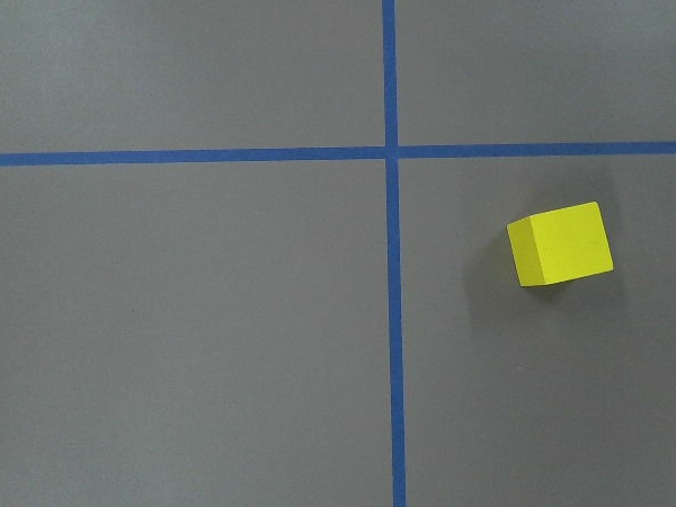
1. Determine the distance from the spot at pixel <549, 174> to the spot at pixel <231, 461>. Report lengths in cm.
33.9 centimeters
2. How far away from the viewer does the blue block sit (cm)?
I can't tell, because I don't see any blue block.
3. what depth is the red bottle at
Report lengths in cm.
I can't answer that: there isn't a red bottle in the photo.
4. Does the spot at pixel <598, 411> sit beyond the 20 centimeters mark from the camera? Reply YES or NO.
YES
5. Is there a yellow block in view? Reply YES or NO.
YES
